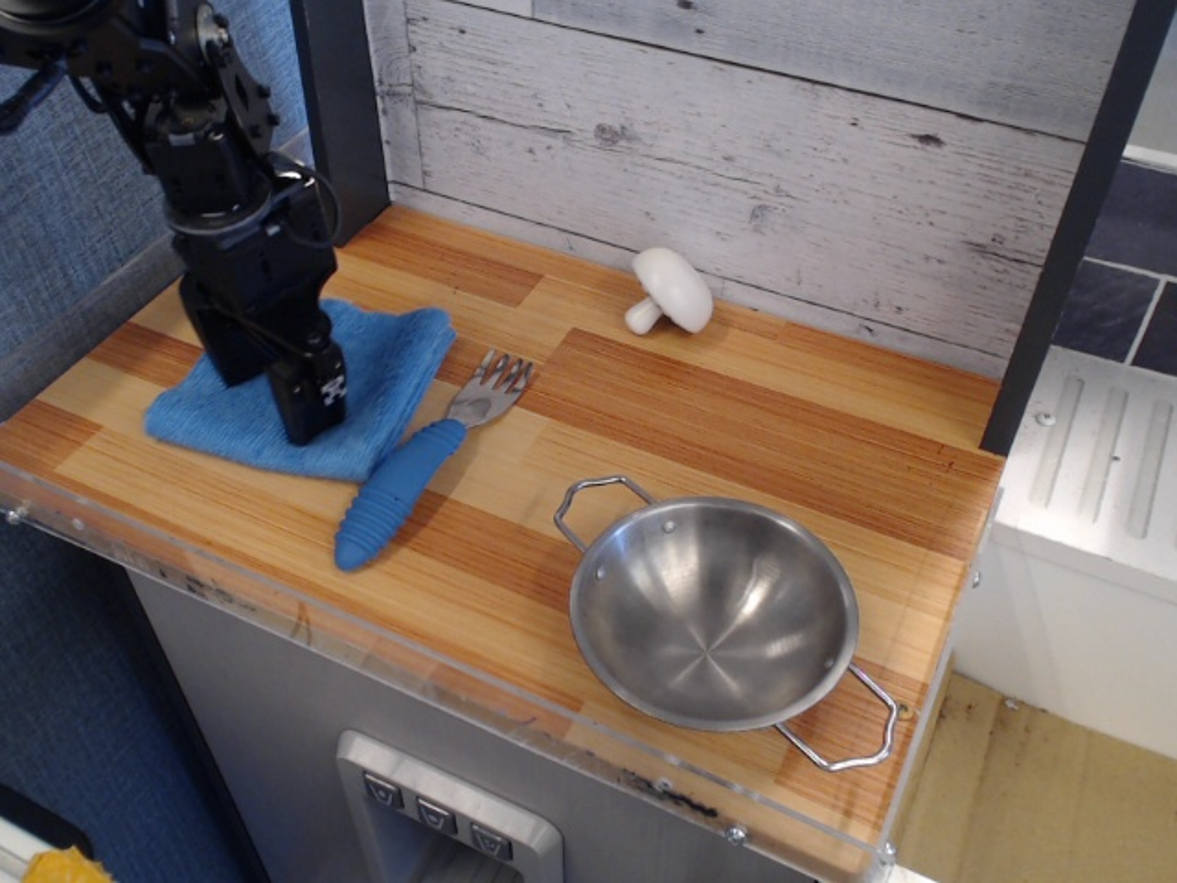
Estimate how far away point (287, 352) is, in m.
0.456
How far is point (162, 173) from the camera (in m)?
0.397
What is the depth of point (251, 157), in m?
0.410
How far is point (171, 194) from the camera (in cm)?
40.4
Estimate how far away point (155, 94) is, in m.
0.368
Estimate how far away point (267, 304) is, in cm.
44.8
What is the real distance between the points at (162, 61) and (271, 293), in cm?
12.1
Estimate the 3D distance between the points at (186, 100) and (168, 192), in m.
0.034
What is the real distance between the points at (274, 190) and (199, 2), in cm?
8.3
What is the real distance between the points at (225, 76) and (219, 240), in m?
0.064
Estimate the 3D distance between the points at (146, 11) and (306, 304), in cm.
14.4
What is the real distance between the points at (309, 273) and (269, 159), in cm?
5.4
